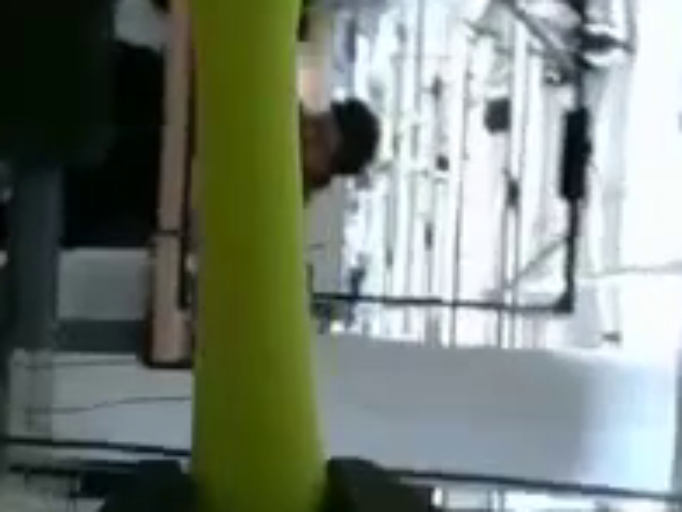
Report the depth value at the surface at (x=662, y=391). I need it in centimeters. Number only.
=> 346.3
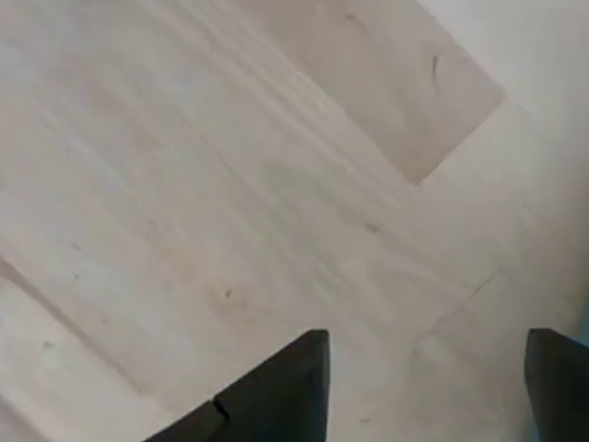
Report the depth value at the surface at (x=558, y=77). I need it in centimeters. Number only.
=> 20.3
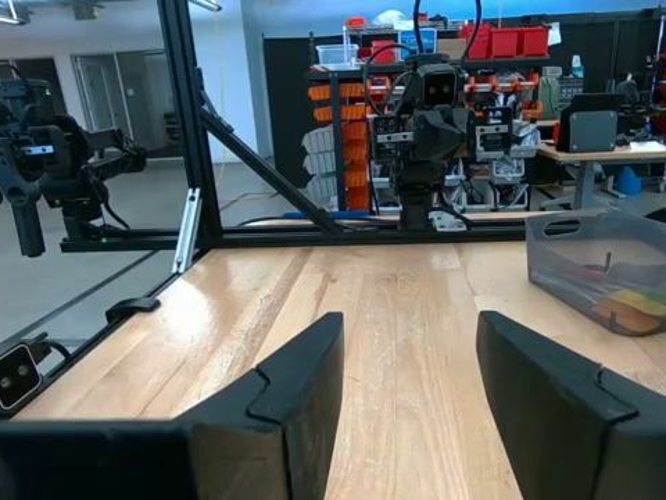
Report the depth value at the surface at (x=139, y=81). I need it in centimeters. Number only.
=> 498.4
